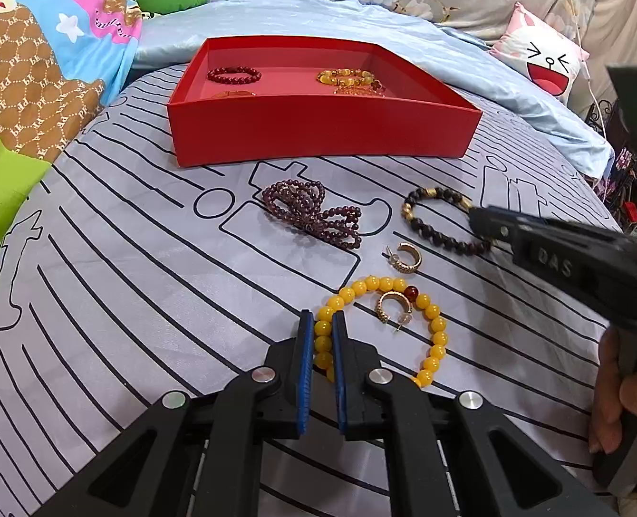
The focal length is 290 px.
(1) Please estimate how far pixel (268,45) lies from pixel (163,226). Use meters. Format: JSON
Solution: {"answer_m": 0.302}
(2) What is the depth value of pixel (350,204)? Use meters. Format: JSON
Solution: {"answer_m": 0.179}
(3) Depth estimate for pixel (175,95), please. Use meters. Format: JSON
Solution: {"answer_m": 0.154}
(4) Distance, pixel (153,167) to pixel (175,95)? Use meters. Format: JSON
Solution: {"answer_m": 0.055}
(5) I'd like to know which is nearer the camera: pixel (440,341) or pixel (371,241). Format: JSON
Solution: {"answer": "pixel (440,341)"}
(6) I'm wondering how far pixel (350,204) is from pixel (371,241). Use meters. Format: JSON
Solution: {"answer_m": 0.030}
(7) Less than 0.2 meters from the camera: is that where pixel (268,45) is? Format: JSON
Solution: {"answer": false}
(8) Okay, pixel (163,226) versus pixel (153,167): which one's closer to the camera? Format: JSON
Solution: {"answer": "pixel (163,226)"}
